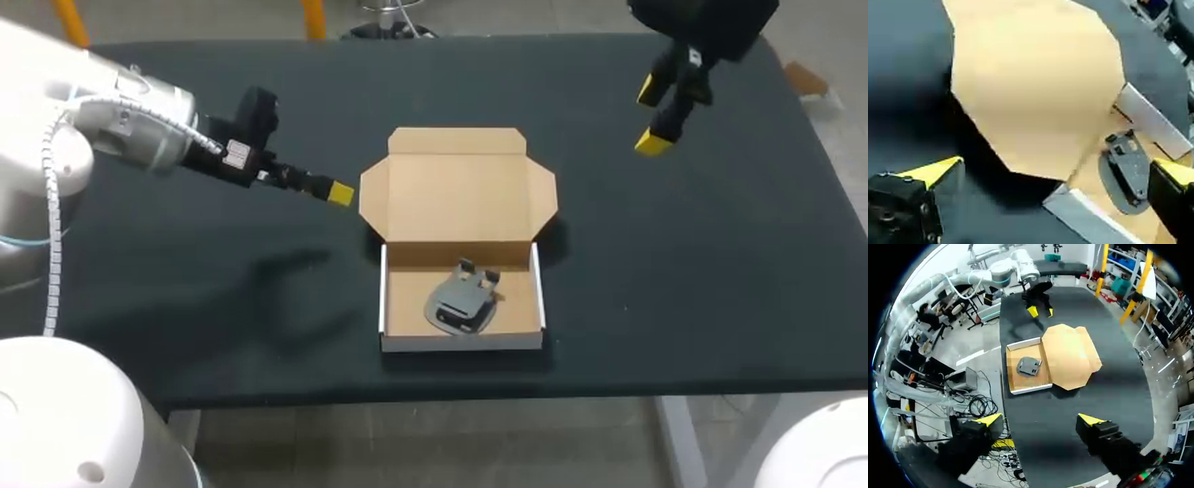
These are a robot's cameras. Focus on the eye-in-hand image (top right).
Prompt: which of the lid near (1031, 66) and the surface at (996, 90) does the camera see from farther away
Response: The lid near (1031, 66).

Prompt: Is the surface at (1062, 32) nearer to the camera than the surface at (1014, 13), or the other way round?
Response: The surface at (1014, 13).

Prompt: How much distance separates the camera from the surface at (1033, 120)? I need it in cm.
Response: Roughly 19.5 cm.

